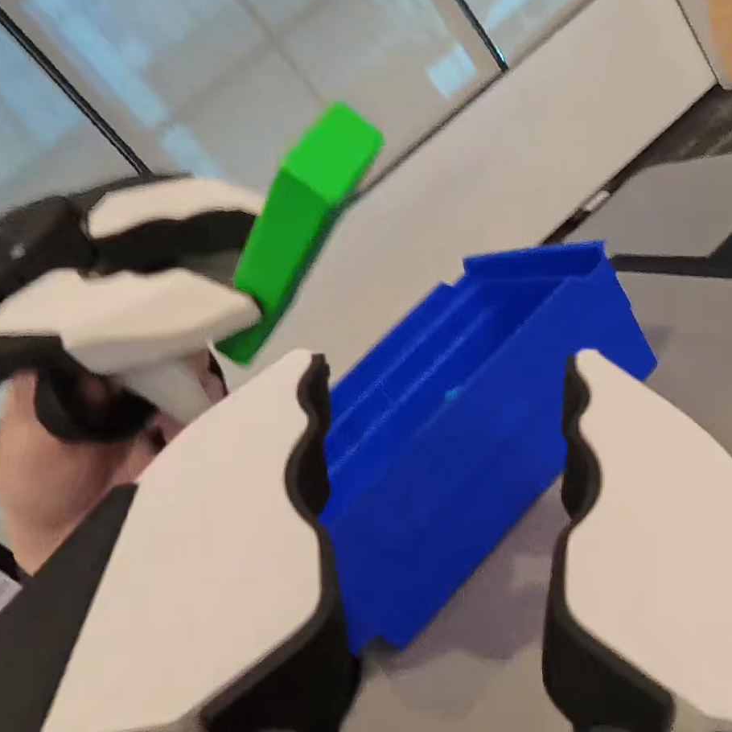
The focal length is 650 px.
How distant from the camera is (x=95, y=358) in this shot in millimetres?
200

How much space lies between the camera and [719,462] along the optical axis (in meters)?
0.09

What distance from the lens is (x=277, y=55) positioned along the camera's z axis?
2.85 m

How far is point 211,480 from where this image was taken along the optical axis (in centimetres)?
9.6

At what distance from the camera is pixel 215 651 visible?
0.232 feet

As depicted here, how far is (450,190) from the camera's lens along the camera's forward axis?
2.99 m

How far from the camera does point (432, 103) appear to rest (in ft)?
9.82

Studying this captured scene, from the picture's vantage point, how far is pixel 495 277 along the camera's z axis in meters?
0.57
